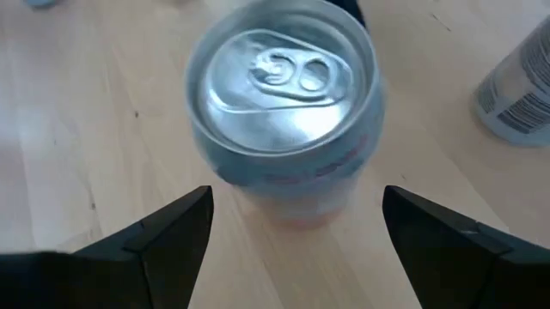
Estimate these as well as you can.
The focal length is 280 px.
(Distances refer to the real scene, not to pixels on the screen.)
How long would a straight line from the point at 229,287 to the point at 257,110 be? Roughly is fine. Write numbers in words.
twelve centimetres
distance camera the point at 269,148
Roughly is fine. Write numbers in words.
ten centimetres
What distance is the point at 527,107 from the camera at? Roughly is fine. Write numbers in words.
fifteen centimetres
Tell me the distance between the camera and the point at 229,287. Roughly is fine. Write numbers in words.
seventeen centimetres
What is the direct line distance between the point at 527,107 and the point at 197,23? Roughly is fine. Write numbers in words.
twenty-five centimetres
